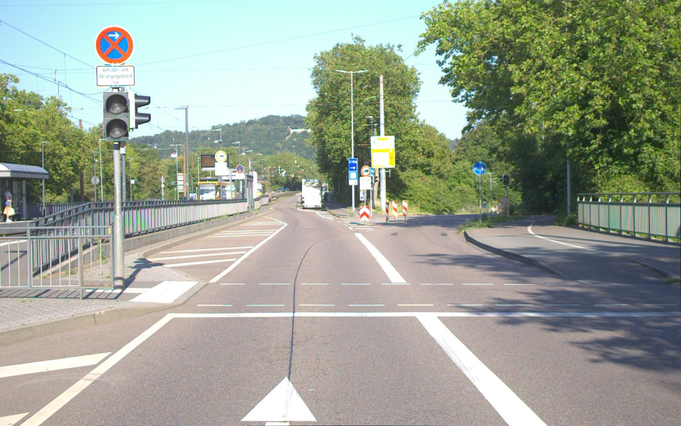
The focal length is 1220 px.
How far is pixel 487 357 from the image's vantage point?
37.6 ft

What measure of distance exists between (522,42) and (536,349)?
37.0m

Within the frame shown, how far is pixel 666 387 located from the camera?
32.0 ft

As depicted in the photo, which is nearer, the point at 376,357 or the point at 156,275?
the point at 376,357

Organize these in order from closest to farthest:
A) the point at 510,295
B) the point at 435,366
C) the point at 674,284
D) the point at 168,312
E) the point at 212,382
the point at 212,382, the point at 435,366, the point at 168,312, the point at 510,295, the point at 674,284

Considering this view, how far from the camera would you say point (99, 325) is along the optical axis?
1426 centimetres

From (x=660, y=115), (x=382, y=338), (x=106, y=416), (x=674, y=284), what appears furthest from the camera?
(x=660, y=115)

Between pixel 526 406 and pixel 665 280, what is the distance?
14.2 meters

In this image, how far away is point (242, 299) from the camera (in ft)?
59.1

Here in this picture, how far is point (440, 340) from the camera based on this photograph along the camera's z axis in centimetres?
1295

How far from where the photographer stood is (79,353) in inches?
467

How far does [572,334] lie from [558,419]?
211 inches

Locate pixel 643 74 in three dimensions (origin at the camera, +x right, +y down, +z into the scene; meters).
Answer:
(10.66, -4.65, 42.48)

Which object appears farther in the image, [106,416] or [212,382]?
[212,382]

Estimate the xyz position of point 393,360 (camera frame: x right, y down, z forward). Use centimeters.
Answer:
(51, 141, 1132)

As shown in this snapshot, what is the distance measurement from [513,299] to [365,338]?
217 inches

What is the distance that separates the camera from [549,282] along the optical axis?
70.0ft

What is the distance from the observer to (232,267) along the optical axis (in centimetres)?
2590

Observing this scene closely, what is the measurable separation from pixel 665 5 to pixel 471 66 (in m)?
7.91

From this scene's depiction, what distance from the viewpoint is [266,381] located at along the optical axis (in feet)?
33.2

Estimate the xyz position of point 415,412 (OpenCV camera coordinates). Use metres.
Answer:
(0.55, 1.45, 8.72)

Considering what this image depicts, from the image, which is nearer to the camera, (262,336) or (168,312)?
(262,336)

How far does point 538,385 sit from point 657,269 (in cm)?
1458
